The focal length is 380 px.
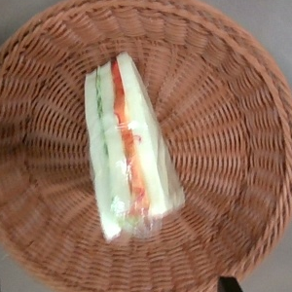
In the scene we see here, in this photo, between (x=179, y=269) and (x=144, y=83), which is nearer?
(x=144, y=83)

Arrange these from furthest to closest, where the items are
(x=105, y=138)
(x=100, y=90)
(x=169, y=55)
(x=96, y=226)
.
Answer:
(x=96, y=226) > (x=169, y=55) > (x=100, y=90) > (x=105, y=138)

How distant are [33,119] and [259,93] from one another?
0.700 feet

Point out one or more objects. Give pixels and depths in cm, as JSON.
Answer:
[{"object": "sandwich", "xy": [126, 149], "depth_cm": 27.9}, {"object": "basket", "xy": [25, 90], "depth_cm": 34.9}]

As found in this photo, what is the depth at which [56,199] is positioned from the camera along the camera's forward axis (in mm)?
389

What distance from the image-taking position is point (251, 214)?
35.4 cm

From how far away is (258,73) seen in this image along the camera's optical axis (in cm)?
30.1

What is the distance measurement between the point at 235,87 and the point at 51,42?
0.167 m

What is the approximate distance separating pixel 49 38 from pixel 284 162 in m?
0.227

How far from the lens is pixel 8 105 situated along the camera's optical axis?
345 mm

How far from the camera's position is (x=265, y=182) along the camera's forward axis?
0.345 metres

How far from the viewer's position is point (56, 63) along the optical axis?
35.2 centimetres

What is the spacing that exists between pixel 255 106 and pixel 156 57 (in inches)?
3.93

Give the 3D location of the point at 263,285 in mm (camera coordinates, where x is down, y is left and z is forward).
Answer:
(152, -128, 410)

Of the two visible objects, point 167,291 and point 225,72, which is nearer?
point 225,72

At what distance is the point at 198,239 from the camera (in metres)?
0.387

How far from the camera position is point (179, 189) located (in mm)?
309

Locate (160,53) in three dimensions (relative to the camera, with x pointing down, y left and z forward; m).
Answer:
(-0.085, -0.014, 0.341)
